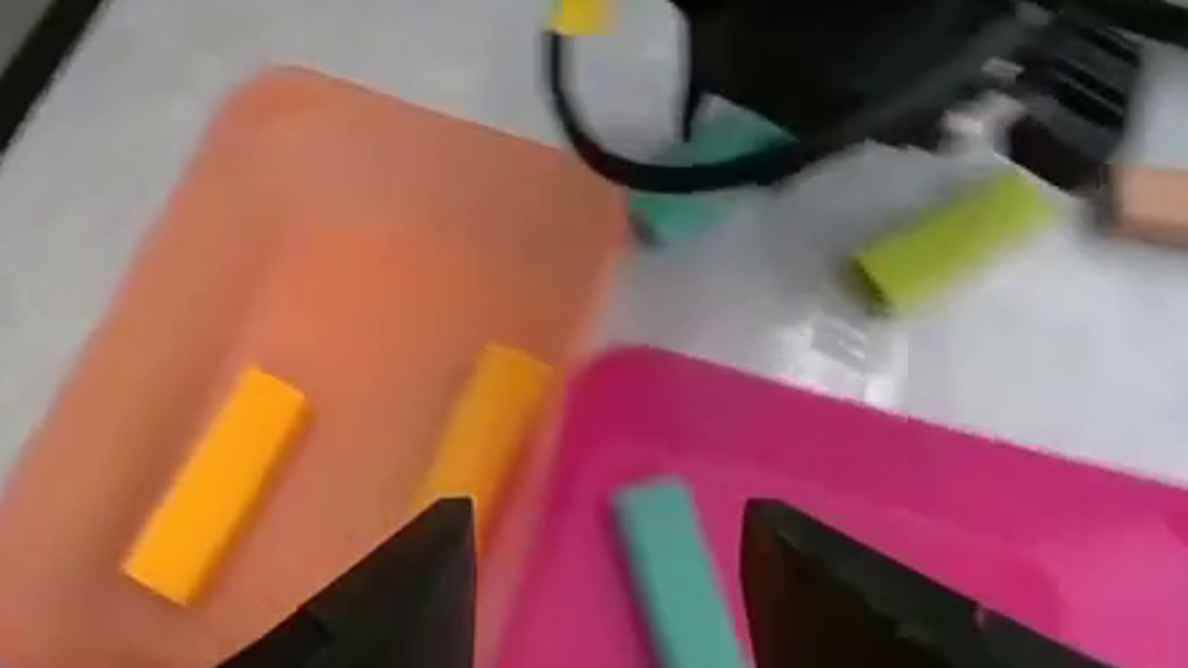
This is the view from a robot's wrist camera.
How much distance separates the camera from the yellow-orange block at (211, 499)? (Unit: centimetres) 28.2 centimetres
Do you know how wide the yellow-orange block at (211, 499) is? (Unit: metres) 0.027 metres
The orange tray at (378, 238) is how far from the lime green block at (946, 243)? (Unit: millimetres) 210 millimetres
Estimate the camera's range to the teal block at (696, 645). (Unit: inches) 10.5 inches
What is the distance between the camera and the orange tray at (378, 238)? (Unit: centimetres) 33.2 centimetres
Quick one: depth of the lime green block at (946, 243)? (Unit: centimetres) 31.9 centimetres
